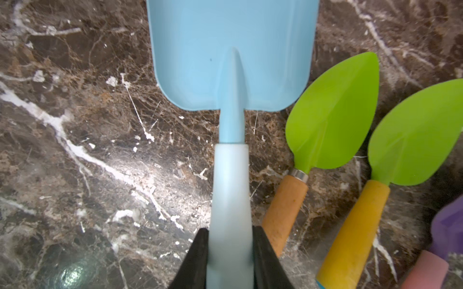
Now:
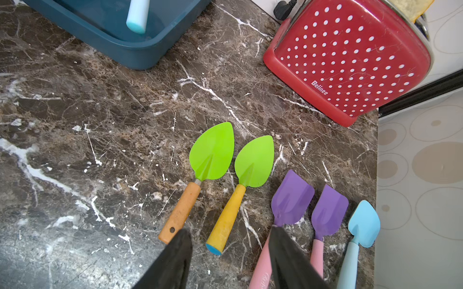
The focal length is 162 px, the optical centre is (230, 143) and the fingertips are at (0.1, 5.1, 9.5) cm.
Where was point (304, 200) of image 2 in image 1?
out of view
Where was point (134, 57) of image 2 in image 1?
out of view
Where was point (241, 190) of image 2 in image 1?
[383, 196]
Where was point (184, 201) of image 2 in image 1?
[283, 212]
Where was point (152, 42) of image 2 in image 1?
out of view
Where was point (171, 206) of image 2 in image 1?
[256, 206]
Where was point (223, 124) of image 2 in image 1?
[360, 58]
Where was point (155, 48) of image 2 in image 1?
out of view
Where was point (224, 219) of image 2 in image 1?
[352, 249]
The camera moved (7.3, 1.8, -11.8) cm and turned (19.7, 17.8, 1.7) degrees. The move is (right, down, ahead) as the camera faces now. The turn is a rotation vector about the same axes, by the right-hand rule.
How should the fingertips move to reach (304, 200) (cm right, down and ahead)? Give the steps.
Match in image 1: out of view, so can't triangulate
Estimated depth ≈ 30.8 cm
Right of the camera ≈ 14.1 cm
Down from the camera ≈ 10.1 cm
Offset = (right, down, depth) − fingertips = (14.1, 10.1, 30.8) − (0.1, 5.1, 9.5) = (14.0, 5.0, 21.3) cm
Between the fingers? no
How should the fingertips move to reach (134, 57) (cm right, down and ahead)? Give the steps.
Match in image 1: out of view, so can't triangulate
Estimated depth ≈ 24.3 cm
Right of the camera ≈ -14.4 cm
Down from the camera ≈ -12.1 cm
Offset = (right, down, depth) − fingertips = (-14.4, -12.1, 24.3) − (0.1, 5.1, 9.5) = (-14.5, -17.2, 14.8) cm
Between the fingers? no
